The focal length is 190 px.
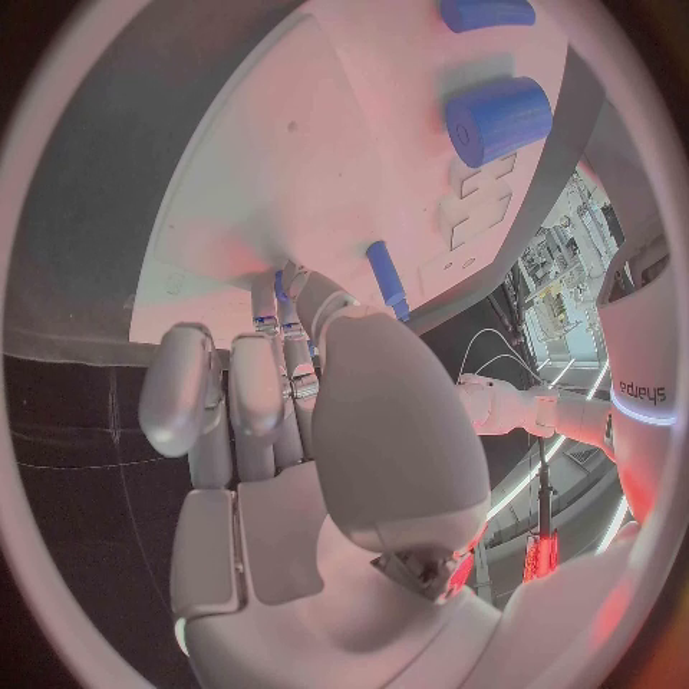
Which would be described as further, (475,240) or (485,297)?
(485,297)

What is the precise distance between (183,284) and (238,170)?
9.6 centimetres

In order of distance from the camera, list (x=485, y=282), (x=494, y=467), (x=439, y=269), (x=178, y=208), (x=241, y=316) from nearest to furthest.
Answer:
(x=178, y=208) < (x=241, y=316) < (x=439, y=269) < (x=485, y=282) < (x=494, y=467)

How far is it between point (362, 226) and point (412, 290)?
17.1 centimetres

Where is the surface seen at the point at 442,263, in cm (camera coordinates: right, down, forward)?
(13.6, -8.3, 22.3)

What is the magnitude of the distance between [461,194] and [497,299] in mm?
793

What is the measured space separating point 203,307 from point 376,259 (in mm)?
153

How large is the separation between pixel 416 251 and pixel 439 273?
88 millimetres

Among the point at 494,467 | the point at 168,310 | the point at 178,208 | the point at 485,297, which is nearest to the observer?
the point at 178,208

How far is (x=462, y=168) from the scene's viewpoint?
102mm

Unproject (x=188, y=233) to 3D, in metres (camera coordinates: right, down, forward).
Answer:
(-0.078, -0.046, 0.078)

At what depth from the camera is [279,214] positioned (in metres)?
0.10

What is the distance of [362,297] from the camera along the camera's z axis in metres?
0.23

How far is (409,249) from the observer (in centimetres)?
18.0

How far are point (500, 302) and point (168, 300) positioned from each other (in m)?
0.98

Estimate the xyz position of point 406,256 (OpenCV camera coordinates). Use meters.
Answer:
(0.073, -0.073, 0.190)

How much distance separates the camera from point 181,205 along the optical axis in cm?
6.5

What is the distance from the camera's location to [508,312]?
63.1 centimetres

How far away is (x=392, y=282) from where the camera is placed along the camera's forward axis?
132 mm

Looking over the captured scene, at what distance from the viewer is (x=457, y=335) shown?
73.9cm

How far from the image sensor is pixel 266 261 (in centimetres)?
12.2

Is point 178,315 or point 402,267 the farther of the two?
point 402,267

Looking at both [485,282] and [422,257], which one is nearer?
[422,257]
